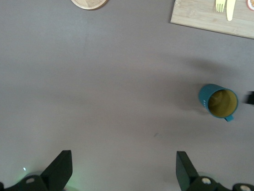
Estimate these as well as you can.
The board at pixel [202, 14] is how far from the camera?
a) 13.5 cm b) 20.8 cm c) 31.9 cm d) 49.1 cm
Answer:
d)
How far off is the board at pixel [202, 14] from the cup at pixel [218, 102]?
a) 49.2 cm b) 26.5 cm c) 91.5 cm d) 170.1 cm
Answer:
b)
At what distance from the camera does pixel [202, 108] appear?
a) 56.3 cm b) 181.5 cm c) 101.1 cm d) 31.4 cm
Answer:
a)
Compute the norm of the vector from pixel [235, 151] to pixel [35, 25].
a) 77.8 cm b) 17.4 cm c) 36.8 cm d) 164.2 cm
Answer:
a)
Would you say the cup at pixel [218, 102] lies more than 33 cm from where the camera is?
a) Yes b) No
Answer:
a)
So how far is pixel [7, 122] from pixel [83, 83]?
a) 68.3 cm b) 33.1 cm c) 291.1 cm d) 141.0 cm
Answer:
b)
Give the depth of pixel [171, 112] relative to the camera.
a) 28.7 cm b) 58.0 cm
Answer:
b)
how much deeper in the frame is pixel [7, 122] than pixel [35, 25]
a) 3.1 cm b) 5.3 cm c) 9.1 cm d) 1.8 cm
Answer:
c)
